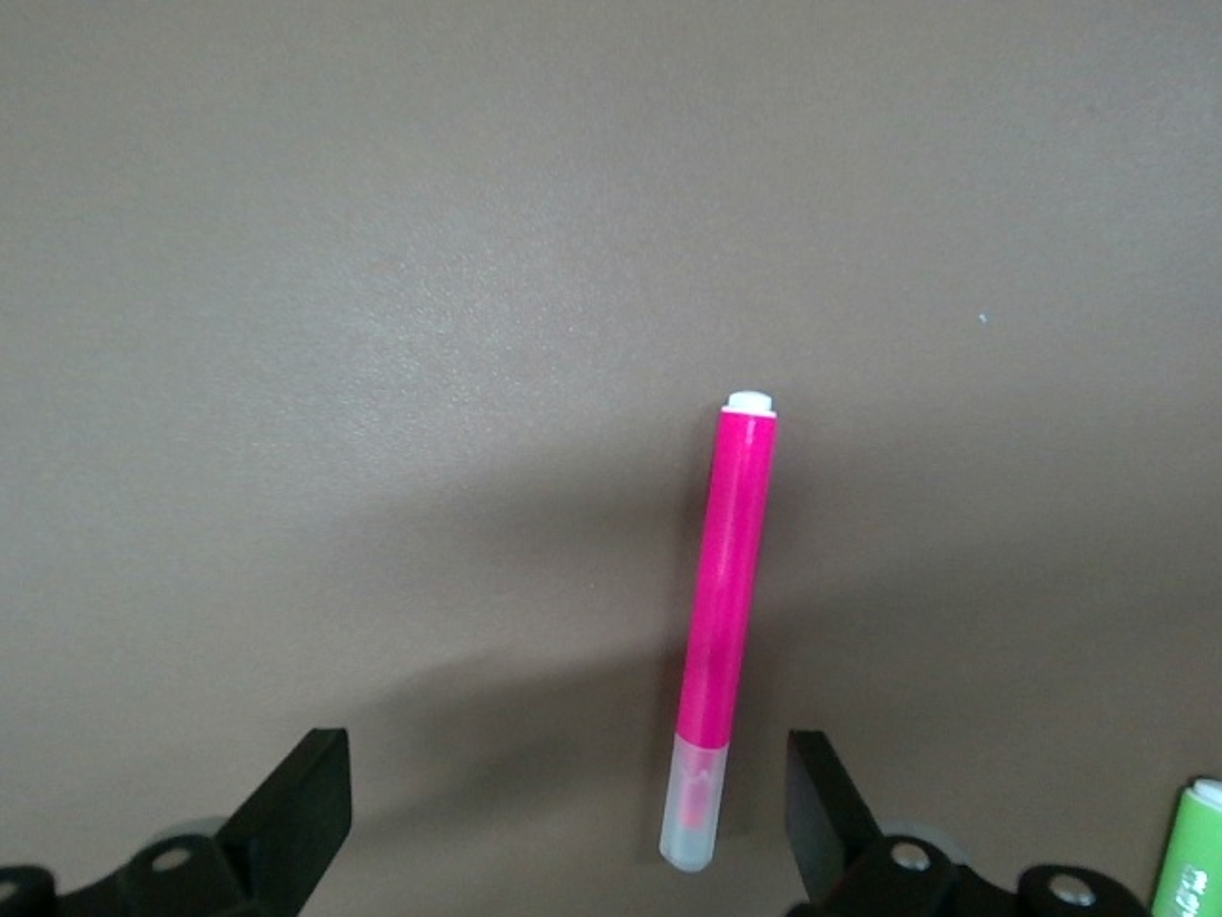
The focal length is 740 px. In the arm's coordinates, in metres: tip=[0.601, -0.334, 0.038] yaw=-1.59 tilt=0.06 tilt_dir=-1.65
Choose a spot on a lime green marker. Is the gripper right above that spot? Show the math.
Lime green marker: at (1190, 879)
Spot straight below the gripper: (571, 675)
Error right in the image ≈ 0.183 m
Error up in the image ≈ -0.070 m
Image right, in the arm's axes = (cos(yaw), sin(yaw)) = (cos(-1.59), sin(-1.59)) = (-0.019, -1.000)
Image up, in the arm's axes = (-sin(yaw), cos(yaw)) = (1.000, -0.019)
Move = error right × image right + error up × image up = 0.183 × (-0.019, -1.000) + (-0.070) × (1.000, -0.019) = (-0.073, -0.182) m
Target = tip + move = (0.601, -0.334) + (-0.073, -0.182) = (0.528, -0.516) m
Length of the move = √((-0.073)² + (-0.182)²) = 0.196 m
Lined up (within 0.02 m)? 0.196 ≥ 0.02, so no
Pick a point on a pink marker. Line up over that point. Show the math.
Pink marker: at (749, 421)
Spot straight below the gripper: (571, 675)
Error right in the image ≈ 0.047 m
Error up in the image ≈ 0.070 m
Image right, in the arm's axes = (cos(yaw), sin(yaw)) = (cos(-1.59), sin(-1.59)) = (-0.019, -1.000)
Image up, in the arm's axes = (-sin(yaw), cos(yaw)) = (1.000, -0.019)
Move = error right × image right + error up × image up = 0.047 × (-0.019, -1.000) + 0.070 × (1.000, -0.019) = (0.069, -0.048) m
Target = tip + move = (0.601, -0.334) + (0.069, -0.048) = (0.670, -0.382) m
Length of the move = √(0.069² + (-0.048)²) = 0.084 m
Lined up before the move (within 0.02 m)? 0.084 ≥ 0.02, so no
